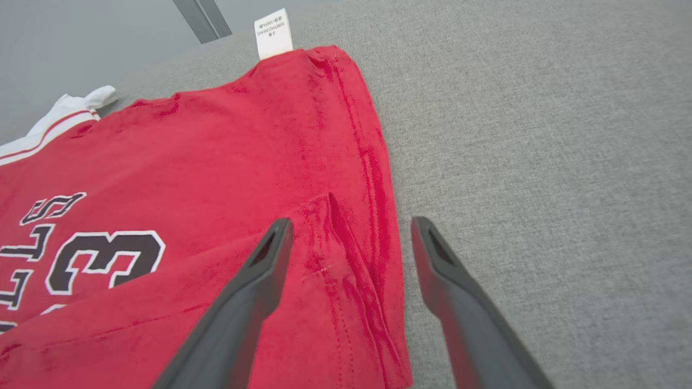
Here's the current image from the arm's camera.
- Estimate the camera's range to point (76, 143). (in centimetres)
- 25.6 cm
- Estimate the camera's range to point (534, 299). (in centimetres)
- 12.5 cm
- Estimate the camera's range to point (131, 59). (in centimetres)
- 67.5 cm
- Estimate the camera's range to point (94, 72). (in centimetres)
- 69.2 cm
